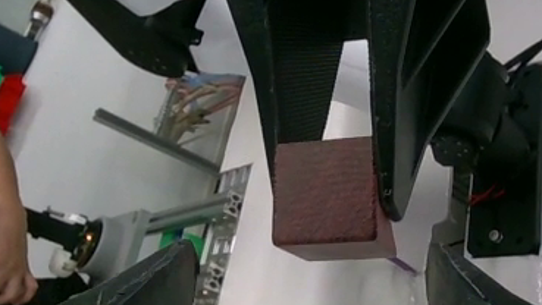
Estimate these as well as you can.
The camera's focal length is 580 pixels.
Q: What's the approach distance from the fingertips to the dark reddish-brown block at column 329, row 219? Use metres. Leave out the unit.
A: 0.012
